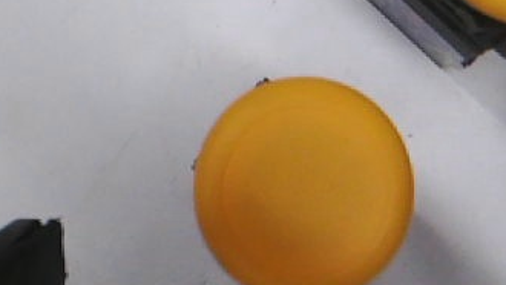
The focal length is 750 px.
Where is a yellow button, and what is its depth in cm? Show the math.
Position in the image: (305, 170)
Opposite edges: (195, 190), (413, 190)
Apparent size = 413 - 195 = 218 px
Physical size ≈ 3.7 cm
Depth = focal length * physical size / apparent size = 750 * 3.7 / 218 = 12.7 cm
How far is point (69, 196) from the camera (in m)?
0.198
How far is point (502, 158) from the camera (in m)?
0.205
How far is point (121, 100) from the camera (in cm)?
20.1
